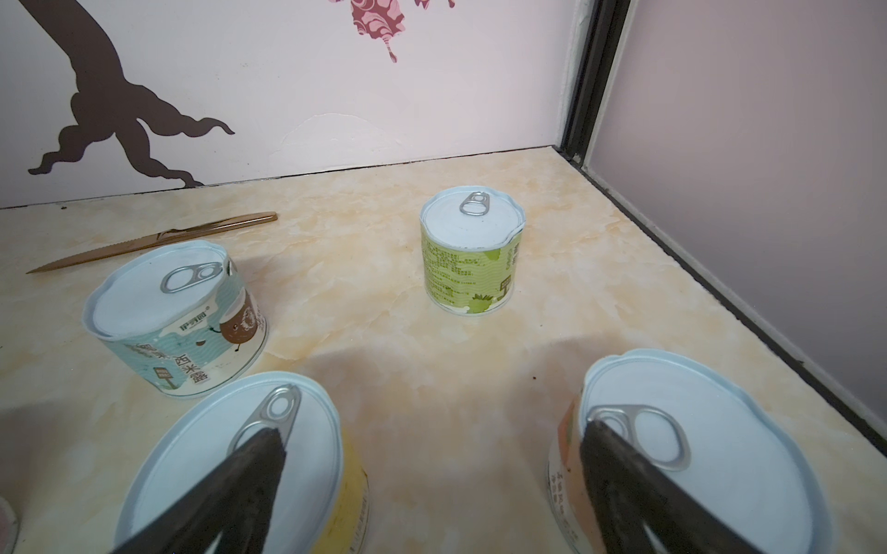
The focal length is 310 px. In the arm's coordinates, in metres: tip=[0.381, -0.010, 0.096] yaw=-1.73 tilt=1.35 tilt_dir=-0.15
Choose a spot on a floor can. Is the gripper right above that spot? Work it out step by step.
Floor can: pixel (321, 501)
Spot straight below the gripper: (436, 522)
Gap right in the picture ~ -0.038 m
Gap up in the picture ~ -0.006 m (measured in the arm's xy plane; from this camera angle, the point appears above the landing spot)
Picture right, in the arm's axes = (cos(yaw), sin(yaw)) = (cos(-1.73), sin(-1.73)) = (-0.159, -0.987)
Picture up, in the arm's axes = (-sin(yaw), cos(yaw)) = (0.987, -0.159)
Move = gap right * picture right + gap up * picture up = -0.038 * (-0.159, -0.987) + (-0.006) * (0.987, -0.159) = (0.000, 0.038) m
Goal = tip + move = (0.381, -0.010) + (0.000, 0.038) = (0.381, 0.028) m
Length of the move = sqrt(0.000**2 + 0.038**2) = 0.038 m
Lined up (within 0.02 m)? 0.038 >= 0.02, so no
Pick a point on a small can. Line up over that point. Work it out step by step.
Small can: pixel (173, 314)
Spot straight below the gripper: (436, 522)
Gap right in the picture ~ -0.137 m
Gap up in the picture ~ 0.073 m
Picture right, in the arm's axes = (cos(yaw), sin(yaw)) = (cos(-1.73), sin(-1.73)) = (-0.159, -0.987)
Picture up, in the arm's axes = (-sin(yaw), cos(yaw)) = (0.987, -0.159)
Move = gap right * picture right + gap up * picture up = -0.137 * (-0.159, -0.987) + 0.073 * (0.987, -0.159) = (0.094, 0.124) m
Goal = tip + move = (0.381, -0.010) + (0.094, 0.124) = (0.475, 0.114) m
Length of the move = sqrt(0.094**2 + 0.124**2) = 0.156 m
Lined up before the move (within 0.02 m)? 0.156 >= 0.02, so no
